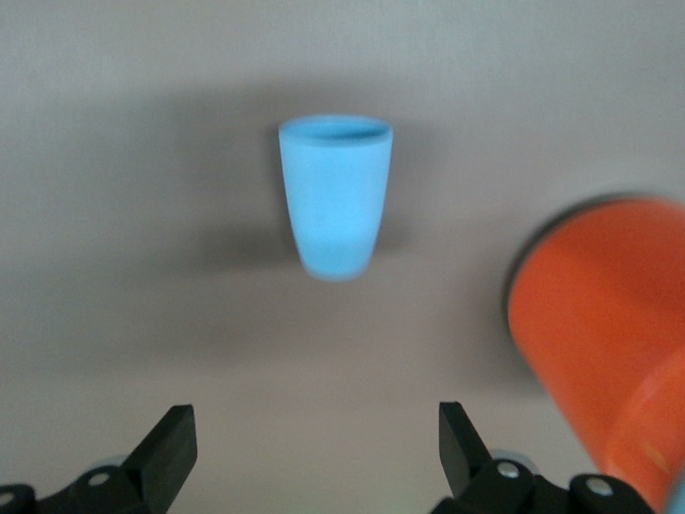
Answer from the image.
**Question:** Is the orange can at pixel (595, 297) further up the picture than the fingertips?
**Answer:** yes

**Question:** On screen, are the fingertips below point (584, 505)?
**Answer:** no

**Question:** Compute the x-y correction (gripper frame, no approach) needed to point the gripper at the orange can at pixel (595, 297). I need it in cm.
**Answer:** 17.5 cm right and 2.2 cm up

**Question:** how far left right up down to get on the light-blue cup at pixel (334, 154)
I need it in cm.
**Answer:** 0.5 cm right and 11.3 cm up

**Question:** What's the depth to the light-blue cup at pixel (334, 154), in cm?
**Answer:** 25.8 cm

